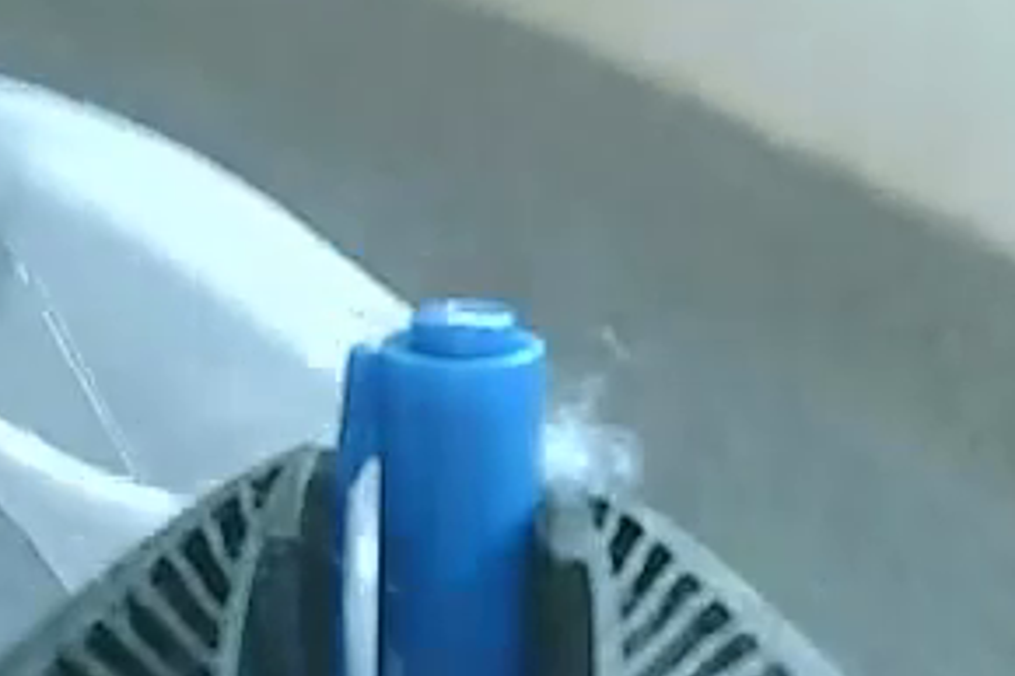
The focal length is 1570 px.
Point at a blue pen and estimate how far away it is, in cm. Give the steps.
Position in the image: (442, 401)
Edge pixels: (340, 667), (521, 673)
Span in the image = √((521 − 340)² + (673 − 667)²) = 181 px
Actual span ≈ 1.5 cm
Distance = focal length × actual span / span in the image = 1570 × 1.5 / 181 = 13.0 cm
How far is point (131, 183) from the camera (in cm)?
22.6
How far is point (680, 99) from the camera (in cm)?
65.1
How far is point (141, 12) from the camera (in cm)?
67.6
